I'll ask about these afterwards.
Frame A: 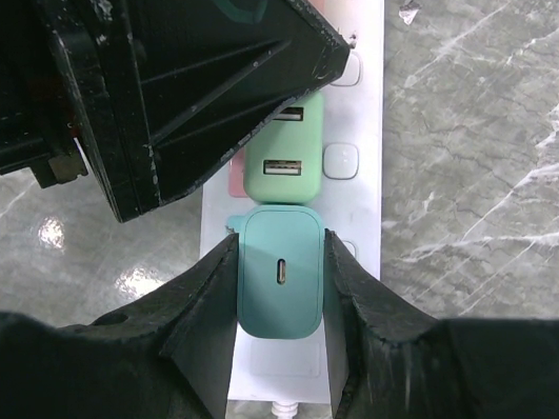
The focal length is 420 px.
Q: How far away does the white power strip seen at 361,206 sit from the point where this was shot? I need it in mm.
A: 177
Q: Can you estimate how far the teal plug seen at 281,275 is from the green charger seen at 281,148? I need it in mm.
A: 42
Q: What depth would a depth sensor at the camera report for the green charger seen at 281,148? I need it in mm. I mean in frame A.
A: 139
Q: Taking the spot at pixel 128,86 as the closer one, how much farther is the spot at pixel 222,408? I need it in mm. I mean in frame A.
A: 52
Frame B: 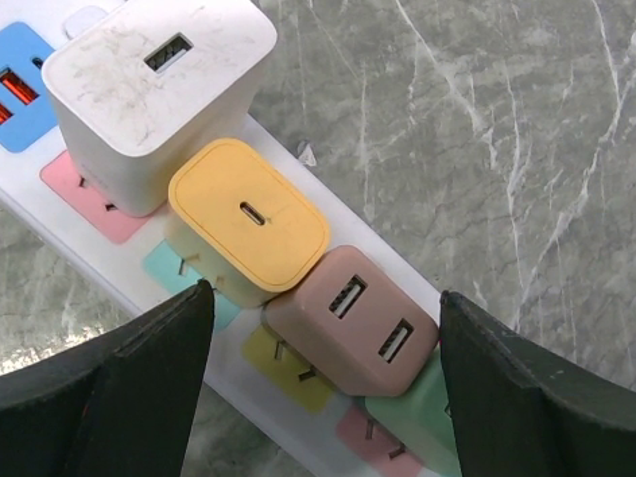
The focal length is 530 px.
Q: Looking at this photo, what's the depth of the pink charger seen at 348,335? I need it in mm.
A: 139
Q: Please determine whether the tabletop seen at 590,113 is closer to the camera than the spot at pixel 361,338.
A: No.
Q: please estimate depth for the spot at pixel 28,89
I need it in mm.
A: 174
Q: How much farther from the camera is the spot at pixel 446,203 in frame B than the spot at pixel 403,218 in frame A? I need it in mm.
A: 39
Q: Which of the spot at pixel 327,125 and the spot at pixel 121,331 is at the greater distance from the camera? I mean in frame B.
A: spot at pixel 327,125
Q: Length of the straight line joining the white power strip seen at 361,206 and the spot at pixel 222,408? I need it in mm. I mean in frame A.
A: 96
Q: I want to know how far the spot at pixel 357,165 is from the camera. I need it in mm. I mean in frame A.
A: 178
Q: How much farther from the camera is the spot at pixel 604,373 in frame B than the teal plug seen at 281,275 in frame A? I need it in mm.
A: 111
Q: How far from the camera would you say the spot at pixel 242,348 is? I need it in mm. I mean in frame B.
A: 173
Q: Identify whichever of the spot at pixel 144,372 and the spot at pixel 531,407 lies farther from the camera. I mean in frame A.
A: spot at pixel 144,372
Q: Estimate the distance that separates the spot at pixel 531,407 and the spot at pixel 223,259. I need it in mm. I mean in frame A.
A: 96
